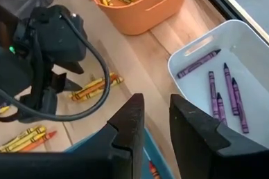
How far apart are the fingertips and the white bin at [252, 83]?
A. 16.2 cm
B. 8.2 cm
C. 4.2 cm
D. 32.0 cm
Answer:
D.
